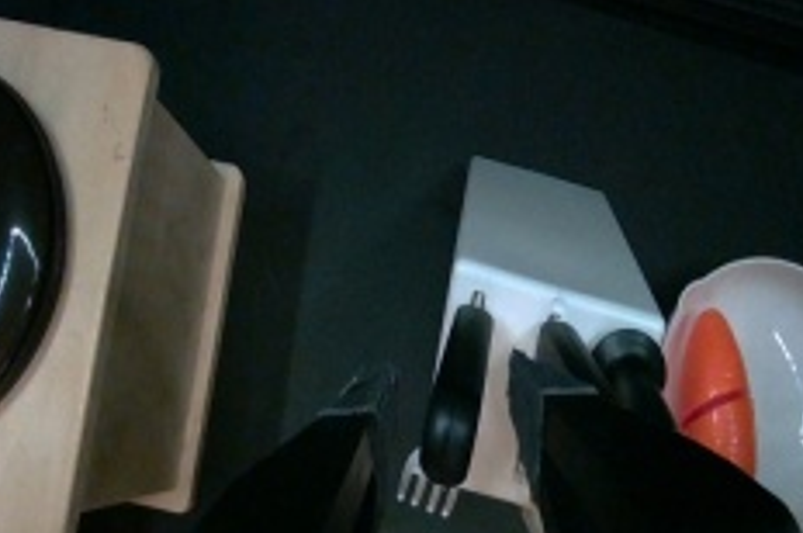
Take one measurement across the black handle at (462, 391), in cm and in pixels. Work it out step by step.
Physical size: about 1.1 cm
Opposite edges: (434, 385), (481, 395)
Size in the image = sqrt((481 - 434)^2 + (395 - 385)^2) = 48 px
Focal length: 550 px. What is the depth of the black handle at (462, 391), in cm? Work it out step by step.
Distance = focal length * physical size / size in the image = 550 * 1.1 / 48 = 12.6 cm
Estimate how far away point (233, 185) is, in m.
0.302
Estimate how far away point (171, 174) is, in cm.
24.4
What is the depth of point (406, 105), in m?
0.313
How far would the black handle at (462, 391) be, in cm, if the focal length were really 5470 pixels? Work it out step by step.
Distance = focal length * physical size / size in the image = 5470 * 1.1 / 48 = 125.4 cm
